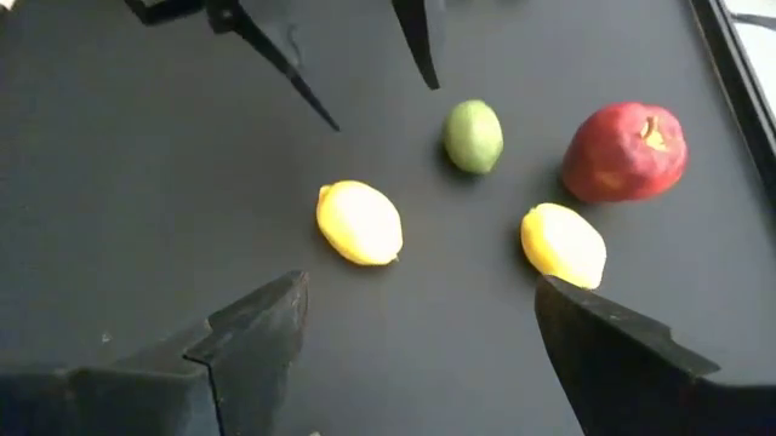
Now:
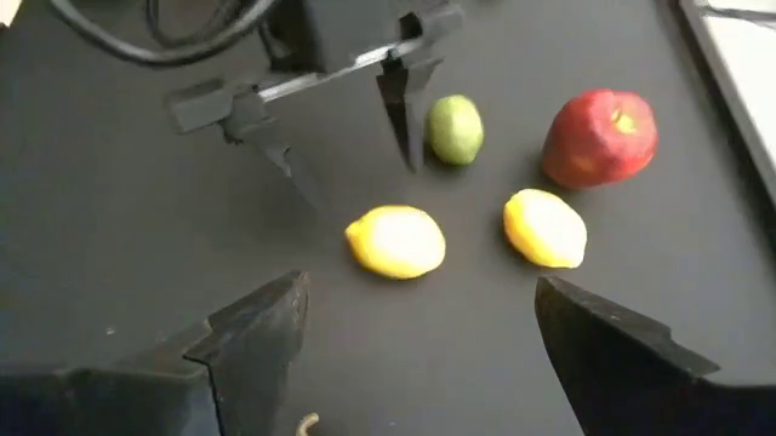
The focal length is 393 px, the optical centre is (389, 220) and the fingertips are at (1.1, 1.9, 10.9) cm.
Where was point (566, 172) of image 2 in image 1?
[588, 186]
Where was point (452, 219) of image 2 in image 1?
[467, 230]
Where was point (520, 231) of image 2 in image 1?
[539, 248]
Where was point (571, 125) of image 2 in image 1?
[598, 138]
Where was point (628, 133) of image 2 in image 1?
[658, 150]
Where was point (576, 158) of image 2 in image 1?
[601, 172]
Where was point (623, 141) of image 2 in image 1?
[652, 157]
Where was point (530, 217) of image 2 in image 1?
[549, 233]
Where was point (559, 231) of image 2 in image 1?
[578, 249]
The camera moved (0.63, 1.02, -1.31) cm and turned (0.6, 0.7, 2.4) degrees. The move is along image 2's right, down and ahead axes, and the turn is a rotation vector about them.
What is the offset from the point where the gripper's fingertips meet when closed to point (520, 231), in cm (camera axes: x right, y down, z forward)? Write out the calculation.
Match in image 1: (539, 248)
Lens distortion: small
Without the rotation = (539, 248) rotated by (-0.6, -0.7, -2.4) degrees = (535, 246)
Disparity in x = 535 - 520 = 15 px
Pixels from centre = 535 - 389 = 146 px
Depth = (focal length × move right - pixels from centre × move ahead) / disparity = (393 × 0.63 - 146 × (-1.31)) / 15 = (247.59 - (-191.26)) / 15 = 438.85 / 15 = 29.3 cm
Right of the camera = (x - centre x) × depth / focal length = (520 - 389) × 29.3 / 393 = 9.8 cm
Down from the camera = (y - centre y) × depth / focal length = (231 - 220) × 29.3 / 393 = 0.8 cm
From the fingertips = (right, down, depth) - fingertips = (9.8, 0.8, 29.3) - (1.1, 1.9, 10.9) = (8.7, -1.1, 18.4) cm
Between the fingers? no
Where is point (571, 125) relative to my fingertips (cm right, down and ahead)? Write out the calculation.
Match in image 1: (598, 138)
Lens distortion: small
Without the rotation = (598, 138) rotated by (-0.6, -0.7, -2.4) degrees = (588, 134)
Disparity in x = 588 - 571 = 17 px
Pixels from centre = 588 - 389 = 199 px
Depth = (focal length × move right - pixels from centre × move ahead) / disparity = (393 × 0.63 - 199 × (-1.31)) / 17 = (247.59 - (-260.69)) / 17 = 508.28 / 17 = 29.9 cm
Right of the camera ≈ 14.0 cm
Down from the camera ≈ -7.3 cm
From the fingertips = (right, down, depth) - fingertips = (14.0, -7.3, 29.9) - (1.1, 1.9, 10.9) = (12.9, -9.2, 19.0) cm
Between the fingers? no
